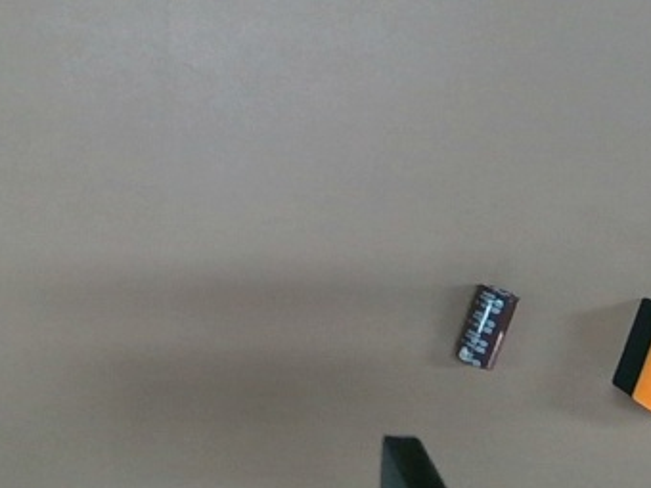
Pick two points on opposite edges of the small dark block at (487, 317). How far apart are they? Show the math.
Real size ≈ 6.2 cm
Endpoints: (470, 364), (499, 289)
Apparent size = √((499 - 470)² + (364 - 289)²) = 80 px
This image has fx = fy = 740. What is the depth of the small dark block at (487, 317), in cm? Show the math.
Distance = focal length × real size / apparent size = 740 × 6.2 / 80 = 57.4 cm
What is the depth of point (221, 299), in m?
0.60
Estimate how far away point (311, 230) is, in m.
0.59
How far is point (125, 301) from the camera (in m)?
0.60
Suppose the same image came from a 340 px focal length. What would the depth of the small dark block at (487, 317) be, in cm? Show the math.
Distance = focal length × real size / apparent size = 340 × 6.2 / 80 = 26.4 cm
